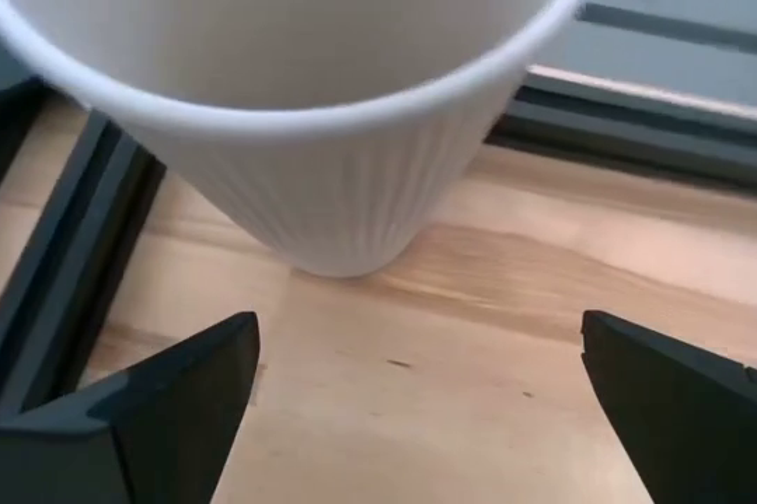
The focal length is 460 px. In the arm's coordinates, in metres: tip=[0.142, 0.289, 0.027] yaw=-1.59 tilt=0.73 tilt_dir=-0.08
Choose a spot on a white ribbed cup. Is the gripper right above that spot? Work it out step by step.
White ribbed cup: at (310, 126)
Spot straight below the gripper: (409, 360)
Error right in the picture ≈ -0.022 m
Error up in the picture ≈ 0.013 m
Picture right, in the arm's axes = (cos(yaw), sin(yaw)) = (cos(-1.59), sin(-1.59)) = (-0.019, -1.000)
Picture up, in the arm's axes = (-sin(yaw), cos(yaw)) = (1.000, -0.019)
Move = error right × picture right + error up × picture up = -0.022 × (-0.019, -1.000) + 0.013 × (1.000, -0.019) = (0.013, 0.022) m
New position = tip + move = (0.142, 0.289) + (0.013, 0.022) = (0.155, 0.311) m
Length of the move = √(0.013² + 0.022²) = 0.026 m
Lined up (within 0.02 m)? 0.026 ≥ 0.02, so no
